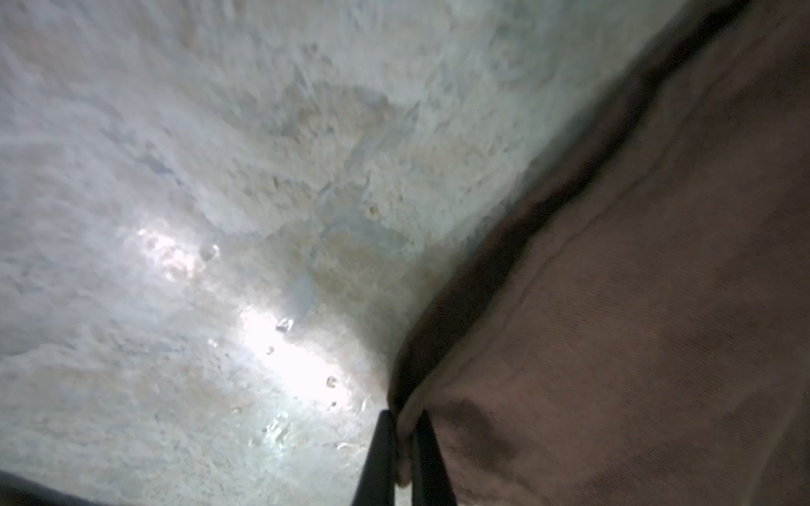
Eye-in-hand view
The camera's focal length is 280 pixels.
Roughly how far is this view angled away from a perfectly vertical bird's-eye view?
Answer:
roughly 25°
